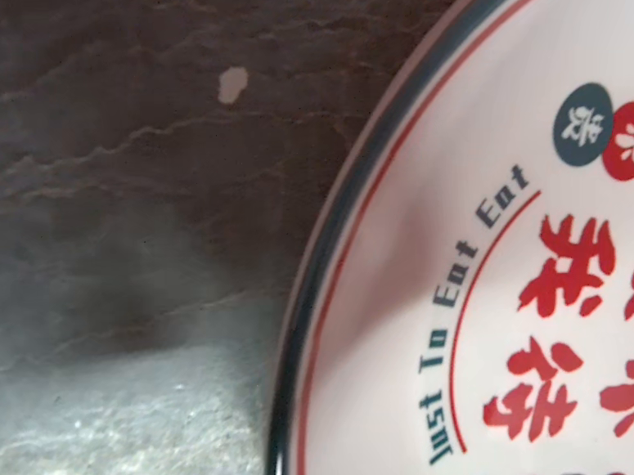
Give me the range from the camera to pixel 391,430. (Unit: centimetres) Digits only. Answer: 12.5
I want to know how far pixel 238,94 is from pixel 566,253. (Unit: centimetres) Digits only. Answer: 8.7
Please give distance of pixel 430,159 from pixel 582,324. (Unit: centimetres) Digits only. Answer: 6.8
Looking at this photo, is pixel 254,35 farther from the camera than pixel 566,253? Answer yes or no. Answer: no
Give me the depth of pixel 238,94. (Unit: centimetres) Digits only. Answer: 11.4
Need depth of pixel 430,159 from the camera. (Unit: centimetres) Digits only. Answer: 10.9
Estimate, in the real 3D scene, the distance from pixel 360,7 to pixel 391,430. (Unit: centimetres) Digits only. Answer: 8.7
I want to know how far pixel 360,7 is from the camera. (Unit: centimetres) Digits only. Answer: 11.5
